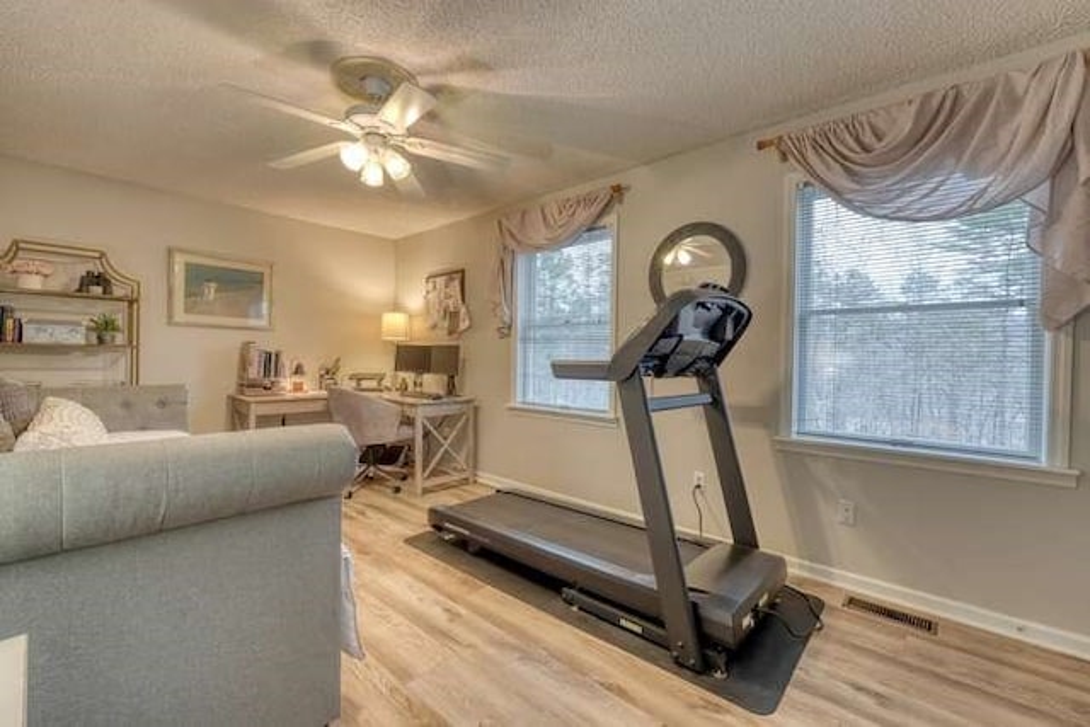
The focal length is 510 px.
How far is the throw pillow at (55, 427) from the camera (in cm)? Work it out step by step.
Opposite edges: (15, 439), (108, 433)
Real size: about 38.7 cm
Apparent size = sqrt((108 - 15)^2 + (439 - 433)^2) = 93 px
Distance = focal length * real size / apparent size = 510 * 38.7 / 93 = 212.2 cm
